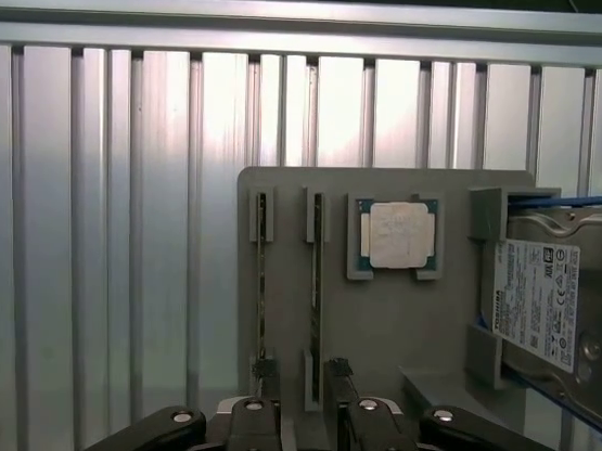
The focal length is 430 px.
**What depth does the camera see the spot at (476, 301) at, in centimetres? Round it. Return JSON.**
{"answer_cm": 30}

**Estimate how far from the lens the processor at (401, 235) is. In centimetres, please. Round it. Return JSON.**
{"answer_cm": 28}

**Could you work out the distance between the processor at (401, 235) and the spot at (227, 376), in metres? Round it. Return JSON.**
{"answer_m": 0.16}

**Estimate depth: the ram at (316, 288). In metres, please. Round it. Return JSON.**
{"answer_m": 0.29}

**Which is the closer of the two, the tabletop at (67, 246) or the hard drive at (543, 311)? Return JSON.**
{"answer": "hard drive"}

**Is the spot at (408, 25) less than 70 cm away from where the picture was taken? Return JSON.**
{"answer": true}

